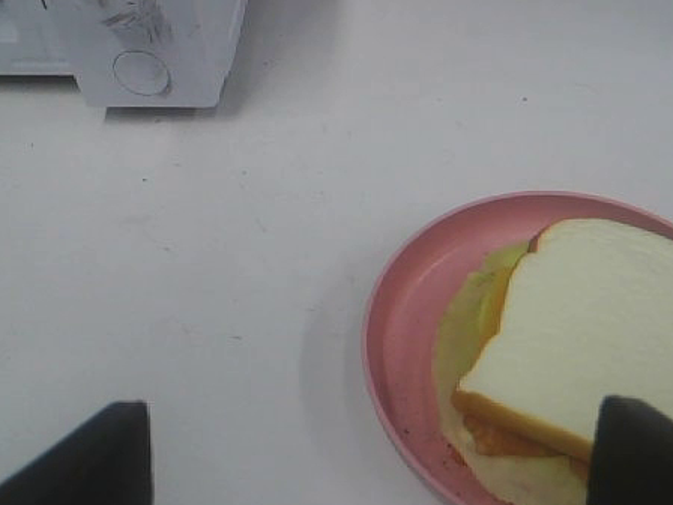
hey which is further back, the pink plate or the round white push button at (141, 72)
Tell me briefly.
The round white push button.
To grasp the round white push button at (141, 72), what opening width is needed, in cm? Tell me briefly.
Roughly 3.6 cm.
